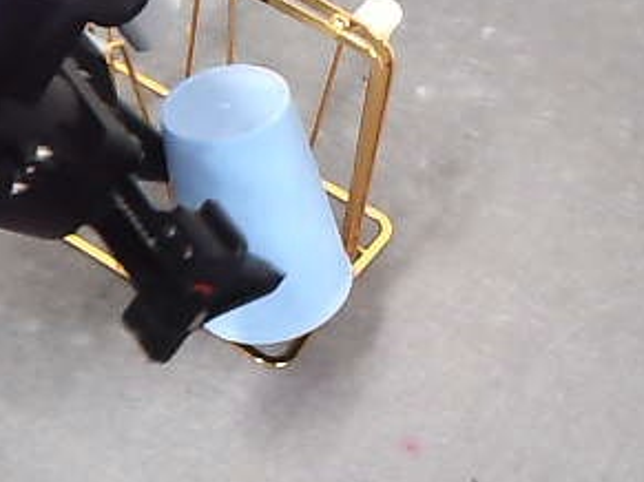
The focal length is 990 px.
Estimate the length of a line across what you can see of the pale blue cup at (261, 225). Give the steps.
Actual span ≈ 12.8 cm
Opposite edges: (222, 67), (289, 338)
Span in the image = √((289 - 222)² + (338 - 67)²) = 279 px
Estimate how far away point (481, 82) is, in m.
0.67
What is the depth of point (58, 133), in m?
0.31
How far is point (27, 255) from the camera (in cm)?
53.3
